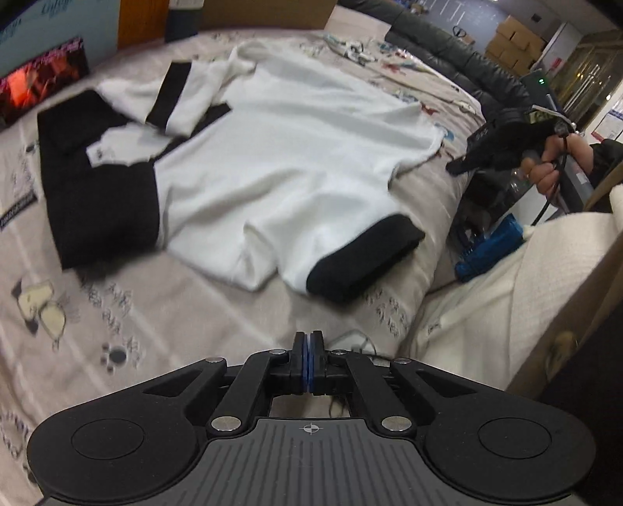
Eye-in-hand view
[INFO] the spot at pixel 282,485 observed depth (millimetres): 42
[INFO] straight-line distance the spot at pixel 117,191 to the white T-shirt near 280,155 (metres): 0.146
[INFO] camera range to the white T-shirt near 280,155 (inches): 9.9
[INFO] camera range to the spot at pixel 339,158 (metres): 0.271
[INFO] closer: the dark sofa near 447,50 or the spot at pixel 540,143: spot at pixel 540,143
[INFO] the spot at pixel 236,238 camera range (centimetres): 18.9
